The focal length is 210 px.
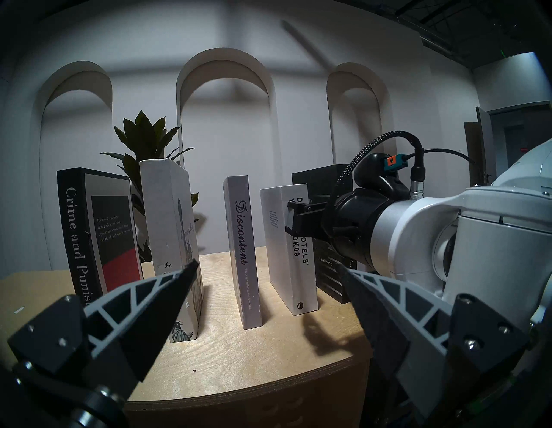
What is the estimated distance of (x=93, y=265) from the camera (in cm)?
25.3

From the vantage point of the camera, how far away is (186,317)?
0.29 meters

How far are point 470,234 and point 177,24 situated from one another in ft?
7.33

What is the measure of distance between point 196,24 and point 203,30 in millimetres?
82

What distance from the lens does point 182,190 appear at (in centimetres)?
35.0

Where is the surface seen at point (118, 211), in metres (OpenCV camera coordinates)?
(-0.271, -0.002, 0.349)

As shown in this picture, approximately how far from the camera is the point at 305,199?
0.34 m

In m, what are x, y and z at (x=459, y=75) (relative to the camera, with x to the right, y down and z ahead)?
(3.172, -2.291, 2.687)

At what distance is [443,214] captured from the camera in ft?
0.44

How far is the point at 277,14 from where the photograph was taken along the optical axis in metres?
1.65

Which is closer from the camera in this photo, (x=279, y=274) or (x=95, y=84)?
(x=279, y=274)

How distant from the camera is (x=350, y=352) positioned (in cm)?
25.0

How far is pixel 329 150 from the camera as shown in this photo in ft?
6.06

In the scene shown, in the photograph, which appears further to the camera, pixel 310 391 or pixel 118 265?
pixel 118 265

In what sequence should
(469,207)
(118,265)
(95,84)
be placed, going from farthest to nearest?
(95,84) > (118,265) > (469,207)

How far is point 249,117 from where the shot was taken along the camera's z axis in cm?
183.0

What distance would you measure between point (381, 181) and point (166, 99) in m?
1.76

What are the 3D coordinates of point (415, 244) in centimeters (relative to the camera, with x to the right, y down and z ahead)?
(10.5, 2.3, 14.2)

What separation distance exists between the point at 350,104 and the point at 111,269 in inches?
96.35

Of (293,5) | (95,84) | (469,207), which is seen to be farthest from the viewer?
(293,5)

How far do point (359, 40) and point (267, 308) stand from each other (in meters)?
2.65

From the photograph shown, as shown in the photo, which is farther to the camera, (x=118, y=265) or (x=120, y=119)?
(x=120, y=119)

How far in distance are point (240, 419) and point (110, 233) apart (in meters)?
0.33
